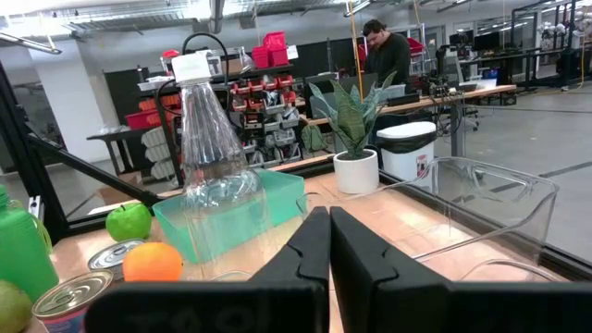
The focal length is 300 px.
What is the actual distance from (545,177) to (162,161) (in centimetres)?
328.1

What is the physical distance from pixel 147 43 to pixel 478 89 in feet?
15.141

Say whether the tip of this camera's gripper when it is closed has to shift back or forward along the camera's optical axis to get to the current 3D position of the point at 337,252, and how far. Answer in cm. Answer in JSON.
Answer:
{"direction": "back", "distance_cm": 2.3}

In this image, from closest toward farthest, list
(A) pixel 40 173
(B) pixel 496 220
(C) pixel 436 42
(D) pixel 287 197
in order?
(B) pixel 496 220, (D) pixel 287 197, (A) pixel 40 173, (C) pixel 436 42

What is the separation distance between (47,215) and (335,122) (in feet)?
2.152

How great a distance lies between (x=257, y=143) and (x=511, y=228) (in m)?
2.134

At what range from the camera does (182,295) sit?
35mm

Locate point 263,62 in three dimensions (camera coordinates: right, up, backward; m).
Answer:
(-0.260, 0.805, -2.283)

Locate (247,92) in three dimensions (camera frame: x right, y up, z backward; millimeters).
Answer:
(-376, 567, -2263)

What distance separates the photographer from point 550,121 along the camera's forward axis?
151.38 inches

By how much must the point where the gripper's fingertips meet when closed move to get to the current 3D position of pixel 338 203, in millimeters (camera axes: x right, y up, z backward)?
(73, -55, -505)

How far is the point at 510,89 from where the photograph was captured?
247.7 centimetres

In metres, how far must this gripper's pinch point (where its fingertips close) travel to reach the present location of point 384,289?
0.054

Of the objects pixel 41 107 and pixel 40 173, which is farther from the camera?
pixel 41 107

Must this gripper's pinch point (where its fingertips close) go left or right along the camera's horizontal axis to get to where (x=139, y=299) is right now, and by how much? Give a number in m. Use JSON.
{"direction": "left", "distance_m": 0.029}

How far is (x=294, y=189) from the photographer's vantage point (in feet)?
1.902

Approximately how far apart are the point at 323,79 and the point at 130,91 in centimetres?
308.8

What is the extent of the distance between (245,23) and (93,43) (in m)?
2.326

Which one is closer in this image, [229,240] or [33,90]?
[229,240]

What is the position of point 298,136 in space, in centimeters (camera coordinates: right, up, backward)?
(0.8, 26.2, -248.4)

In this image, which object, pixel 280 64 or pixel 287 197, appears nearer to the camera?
pixel 287 197

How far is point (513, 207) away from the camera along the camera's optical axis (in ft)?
1.282

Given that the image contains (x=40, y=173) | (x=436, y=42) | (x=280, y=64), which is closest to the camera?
(x=40, y=173)

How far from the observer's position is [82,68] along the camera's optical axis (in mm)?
4515

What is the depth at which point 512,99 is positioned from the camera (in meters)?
2.791

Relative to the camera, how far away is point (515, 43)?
195.30 inches

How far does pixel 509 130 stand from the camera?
380.9cm
